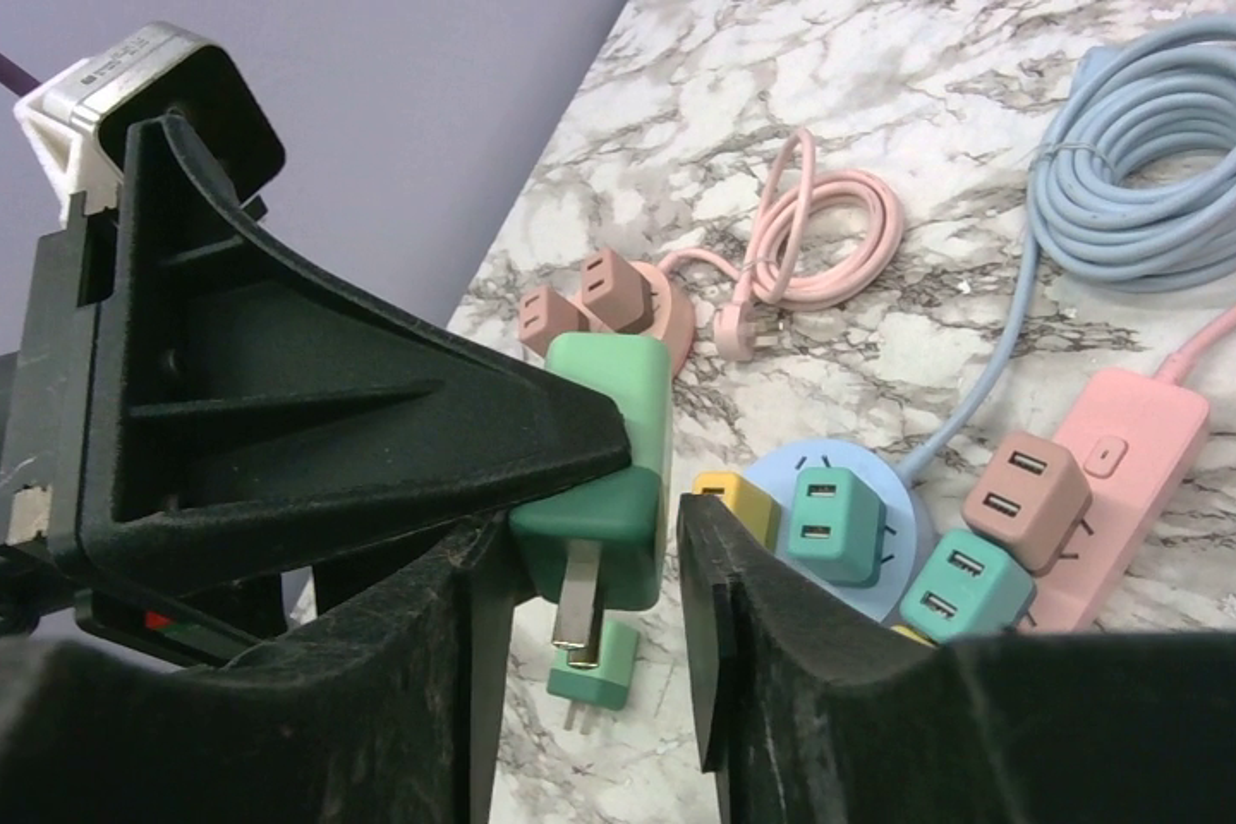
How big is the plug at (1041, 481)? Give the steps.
True size: about 4.2 cm
Opposite edges: (999, 544), (1064, 447)
Size in the image = sqrt((1064 - 999)^2 + (544 - 447)^2) = 117 px
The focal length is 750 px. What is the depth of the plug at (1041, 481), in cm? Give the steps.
Distance from the camera = focal length * true size / size in the image = 750 * 4.2 / 117 = 26.9 cm
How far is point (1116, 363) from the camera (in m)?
0.332
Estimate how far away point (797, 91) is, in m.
0.543
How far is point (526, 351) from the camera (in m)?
0.602
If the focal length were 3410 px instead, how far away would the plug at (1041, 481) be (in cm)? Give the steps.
Distance from the camera = focal length * true size / size in the image = 3410 * 4.2 / 117 = 122.4 cm
